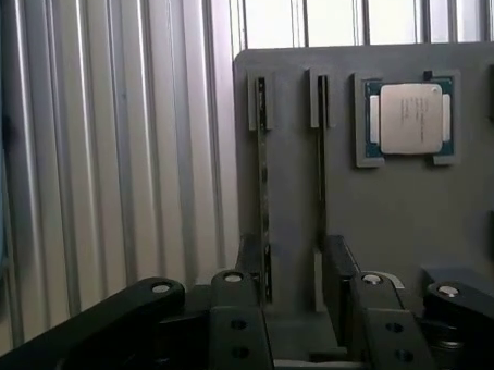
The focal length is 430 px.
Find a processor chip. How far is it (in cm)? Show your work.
Location: (410, 106)
Edges: (411, 84), (411, 153)
Span in pixels = 153 - 84 = 69 px
True span ~ 4.2 cm
Depth = focal length * true span / span in pixels = 430 * 4.2 / 69 = 26.2 cm
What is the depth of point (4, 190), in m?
0.285
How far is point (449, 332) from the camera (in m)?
0.094
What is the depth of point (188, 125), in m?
0.285
